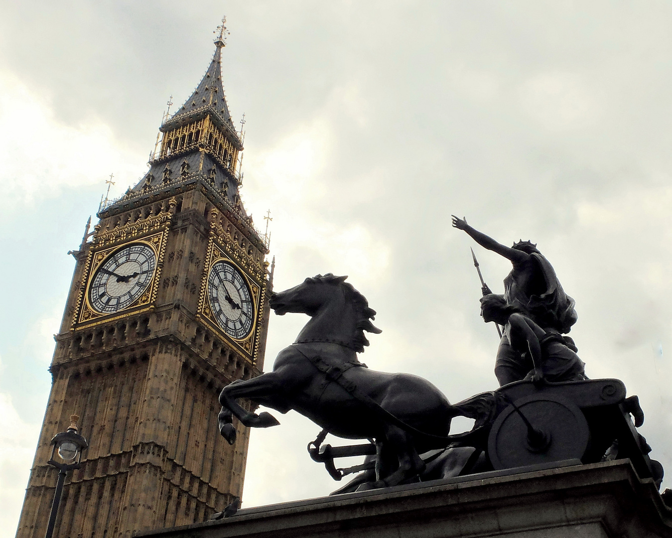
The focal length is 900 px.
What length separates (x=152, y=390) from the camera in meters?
48.7

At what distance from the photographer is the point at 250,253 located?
57875mm

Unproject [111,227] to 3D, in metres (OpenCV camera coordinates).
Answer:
(-14.16, -2.63, 57.00)

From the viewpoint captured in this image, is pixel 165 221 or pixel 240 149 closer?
pixel 165 221

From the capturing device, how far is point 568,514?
5637 mm

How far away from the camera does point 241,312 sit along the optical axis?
5497cm

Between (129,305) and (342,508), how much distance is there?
156ft

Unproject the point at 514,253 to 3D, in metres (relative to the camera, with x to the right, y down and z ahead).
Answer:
(1.66, -0.14, 8.39)

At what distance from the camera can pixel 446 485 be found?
5.90 meters

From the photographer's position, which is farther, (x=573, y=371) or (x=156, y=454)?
(x=156, y=454)

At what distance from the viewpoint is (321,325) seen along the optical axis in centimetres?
787

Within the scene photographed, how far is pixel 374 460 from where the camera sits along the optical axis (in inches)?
311

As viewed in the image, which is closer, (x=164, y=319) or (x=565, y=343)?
(x=565, y=343)

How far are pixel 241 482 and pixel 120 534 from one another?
33.5 feet

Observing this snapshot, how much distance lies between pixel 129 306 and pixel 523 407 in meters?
47.2

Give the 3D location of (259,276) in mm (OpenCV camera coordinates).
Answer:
(-4802, 452, 56500)

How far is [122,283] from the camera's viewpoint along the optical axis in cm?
5344

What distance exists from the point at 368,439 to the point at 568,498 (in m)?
2.18

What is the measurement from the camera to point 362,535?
19.9 feet

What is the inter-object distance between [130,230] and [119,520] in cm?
1779

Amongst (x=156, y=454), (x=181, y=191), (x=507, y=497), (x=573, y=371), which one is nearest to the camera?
(x=507, y=497)

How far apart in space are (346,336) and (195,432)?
44.8 metres

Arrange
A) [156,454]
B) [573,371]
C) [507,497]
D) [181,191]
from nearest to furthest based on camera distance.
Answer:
[507,497] → [573,371] → [156,454] → [181,191]
